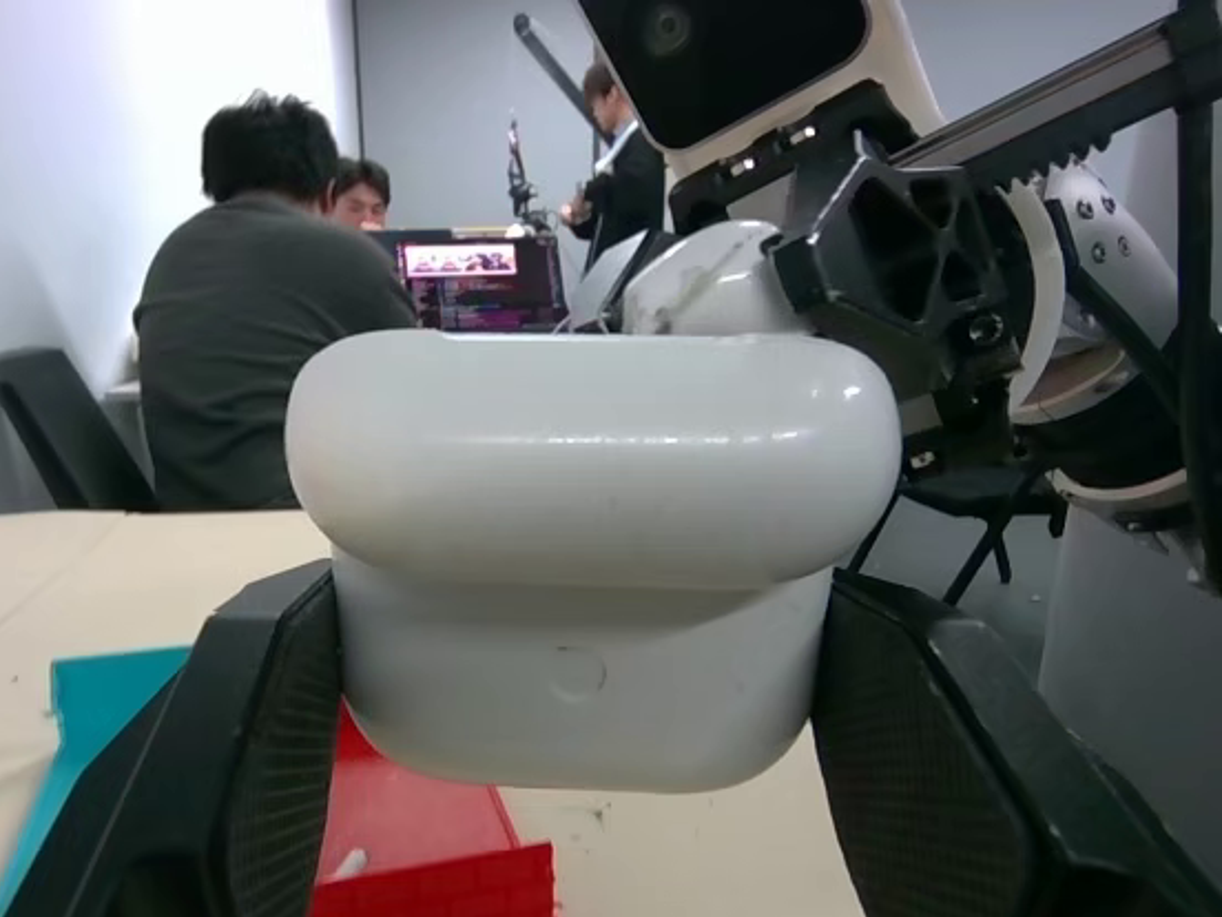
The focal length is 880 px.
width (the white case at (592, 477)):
5.0 centimetres
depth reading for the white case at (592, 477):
7.5 centimetres
